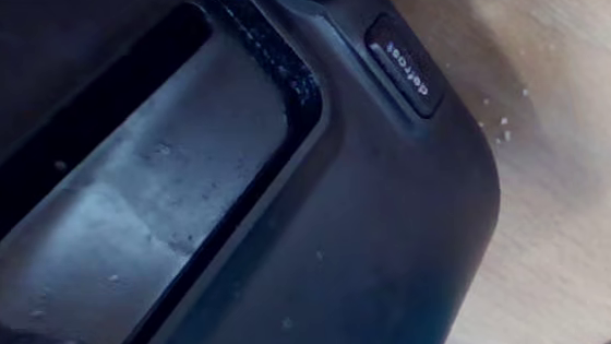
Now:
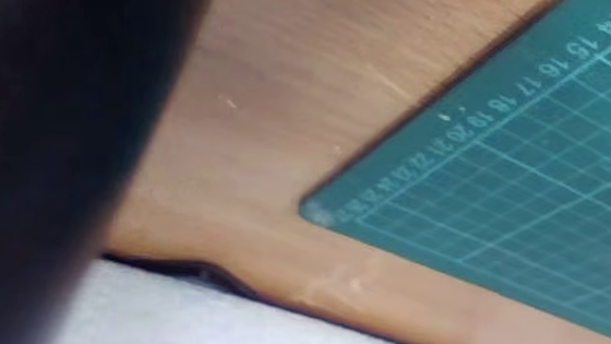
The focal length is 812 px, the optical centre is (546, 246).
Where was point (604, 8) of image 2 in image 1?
out of view
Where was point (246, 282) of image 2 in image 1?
out of view
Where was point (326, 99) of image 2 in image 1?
out of view
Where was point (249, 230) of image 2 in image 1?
out of view
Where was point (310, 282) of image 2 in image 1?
out of view
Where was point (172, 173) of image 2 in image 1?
out of view
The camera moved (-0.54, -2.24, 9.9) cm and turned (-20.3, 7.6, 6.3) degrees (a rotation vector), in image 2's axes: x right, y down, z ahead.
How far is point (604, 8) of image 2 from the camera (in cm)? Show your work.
Match in image 1: out of view, so can't triangulate
Depth ≈ 25.0 cm
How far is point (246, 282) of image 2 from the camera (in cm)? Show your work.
Match in image 1: out of view, so can't triangulate
Depth ≈ 49.4 cm
